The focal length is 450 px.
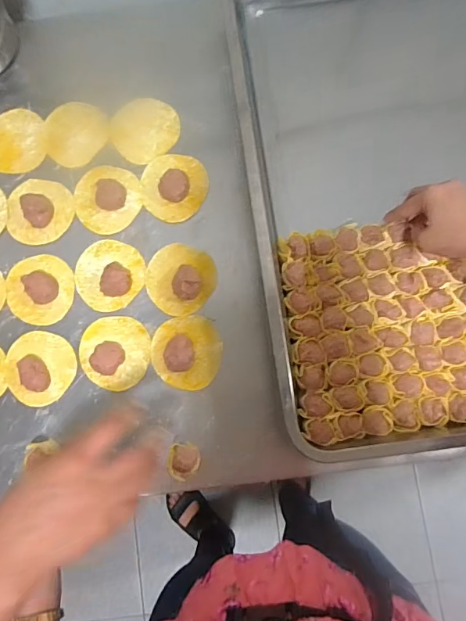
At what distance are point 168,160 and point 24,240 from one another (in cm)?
19.5

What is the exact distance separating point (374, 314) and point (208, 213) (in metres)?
0.221

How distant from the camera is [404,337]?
0.472 metres

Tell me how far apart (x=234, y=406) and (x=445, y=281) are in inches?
10.27

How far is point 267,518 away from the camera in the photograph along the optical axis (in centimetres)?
117.6

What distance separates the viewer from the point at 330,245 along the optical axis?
0.491m

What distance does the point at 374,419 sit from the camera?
0.454 metres

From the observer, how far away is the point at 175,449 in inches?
17.84

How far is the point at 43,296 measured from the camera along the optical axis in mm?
496

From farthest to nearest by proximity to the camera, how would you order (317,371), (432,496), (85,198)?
1. (432,496)
2. (85,198)
3. (317,371)

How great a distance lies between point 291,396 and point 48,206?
354 mm

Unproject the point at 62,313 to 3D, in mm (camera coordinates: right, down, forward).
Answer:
(-199, 5, 508)

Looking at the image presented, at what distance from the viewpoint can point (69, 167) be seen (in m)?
0.545

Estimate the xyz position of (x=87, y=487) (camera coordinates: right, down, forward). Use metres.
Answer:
(-0.109, 0.132, 0.318)

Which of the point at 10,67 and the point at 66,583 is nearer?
the point at 10,67

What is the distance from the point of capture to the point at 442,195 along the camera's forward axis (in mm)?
416

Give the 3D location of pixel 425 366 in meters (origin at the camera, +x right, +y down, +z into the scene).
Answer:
(0.198, 0.060, 0.467)

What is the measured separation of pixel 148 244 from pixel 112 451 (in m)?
0.258

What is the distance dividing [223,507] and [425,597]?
59.3 cm

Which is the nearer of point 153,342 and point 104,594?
point 153,342

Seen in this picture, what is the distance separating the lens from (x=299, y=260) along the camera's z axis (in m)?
0.489

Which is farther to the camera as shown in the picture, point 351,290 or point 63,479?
point 351,290

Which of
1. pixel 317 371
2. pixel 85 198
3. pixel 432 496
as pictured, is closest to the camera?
pixel 317 371
